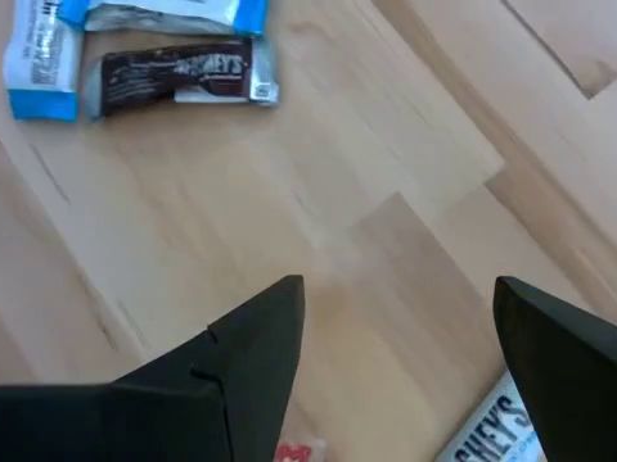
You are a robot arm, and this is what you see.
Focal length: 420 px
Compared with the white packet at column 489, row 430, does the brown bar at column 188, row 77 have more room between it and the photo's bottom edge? yes
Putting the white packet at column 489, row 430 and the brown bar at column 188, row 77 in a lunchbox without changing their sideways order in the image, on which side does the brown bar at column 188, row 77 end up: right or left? left
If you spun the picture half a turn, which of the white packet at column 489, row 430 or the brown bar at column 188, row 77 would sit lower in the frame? the brown bar
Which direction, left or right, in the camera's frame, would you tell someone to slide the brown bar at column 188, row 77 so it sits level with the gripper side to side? right
